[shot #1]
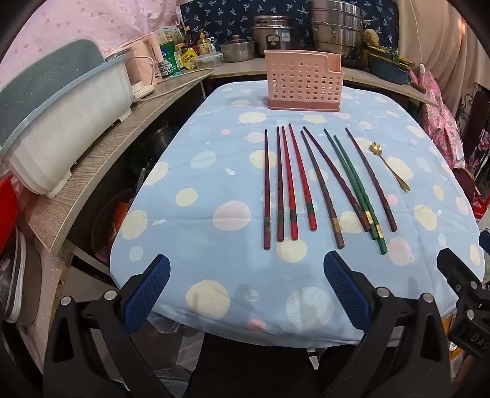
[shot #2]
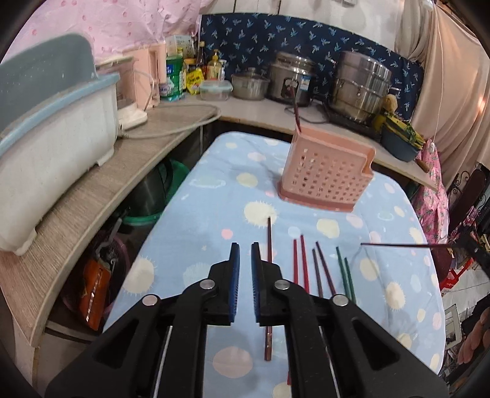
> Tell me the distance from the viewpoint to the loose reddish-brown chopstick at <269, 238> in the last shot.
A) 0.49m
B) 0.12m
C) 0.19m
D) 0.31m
D)
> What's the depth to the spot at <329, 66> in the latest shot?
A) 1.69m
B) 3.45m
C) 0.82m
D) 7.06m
C)
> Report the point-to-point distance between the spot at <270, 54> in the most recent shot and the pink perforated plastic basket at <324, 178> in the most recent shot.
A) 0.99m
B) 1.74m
A)
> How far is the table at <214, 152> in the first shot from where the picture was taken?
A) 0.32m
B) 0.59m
A)
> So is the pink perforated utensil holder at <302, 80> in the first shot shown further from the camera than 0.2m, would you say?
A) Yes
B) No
A)
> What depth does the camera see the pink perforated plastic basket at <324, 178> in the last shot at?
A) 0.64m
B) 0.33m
B)
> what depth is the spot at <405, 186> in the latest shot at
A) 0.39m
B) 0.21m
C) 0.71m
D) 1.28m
C)
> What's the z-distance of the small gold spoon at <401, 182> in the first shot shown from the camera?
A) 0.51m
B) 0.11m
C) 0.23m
C)
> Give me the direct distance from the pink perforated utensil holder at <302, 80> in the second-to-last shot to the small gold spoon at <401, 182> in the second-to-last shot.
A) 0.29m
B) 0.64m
A)
